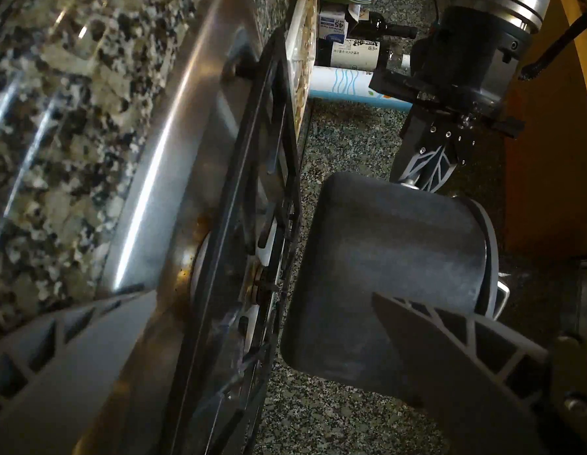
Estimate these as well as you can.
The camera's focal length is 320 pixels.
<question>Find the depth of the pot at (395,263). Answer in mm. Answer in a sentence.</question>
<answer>The distance between the lens and the pot at (395,263) is 172 mm.</answer>
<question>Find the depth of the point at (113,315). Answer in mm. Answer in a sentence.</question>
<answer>The distance between the lens and the point at (113,315) is 82 mm.</answer>
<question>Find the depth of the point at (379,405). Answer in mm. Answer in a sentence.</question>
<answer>The distance between the lens and the point at (379,405) is 604 mm.</answer>
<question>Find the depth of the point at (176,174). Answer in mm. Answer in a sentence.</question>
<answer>The distance between the lens and the point at (176,174) is 137 mm.</answer>
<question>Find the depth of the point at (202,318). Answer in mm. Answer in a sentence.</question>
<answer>The distance between the lens and the point at (202,318) is 133 mm.</answer>
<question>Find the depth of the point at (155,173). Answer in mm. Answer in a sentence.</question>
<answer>The distance between the lens and the point at (155,173) is 122 mm.</answer>
